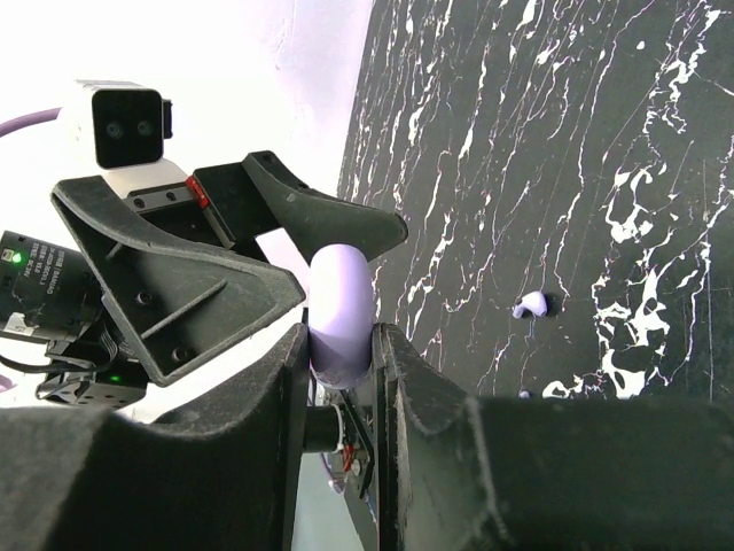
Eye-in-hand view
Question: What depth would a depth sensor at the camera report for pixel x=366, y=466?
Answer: 54.4 centimeters

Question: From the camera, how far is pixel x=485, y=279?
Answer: 36.2 centimeters

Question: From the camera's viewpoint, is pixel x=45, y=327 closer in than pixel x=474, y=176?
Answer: yes

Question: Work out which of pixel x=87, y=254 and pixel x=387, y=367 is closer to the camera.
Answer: pixel x=387, y=367

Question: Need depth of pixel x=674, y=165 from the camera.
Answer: 22.4 centimeters

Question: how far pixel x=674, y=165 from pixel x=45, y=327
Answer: 35.3 centimeters

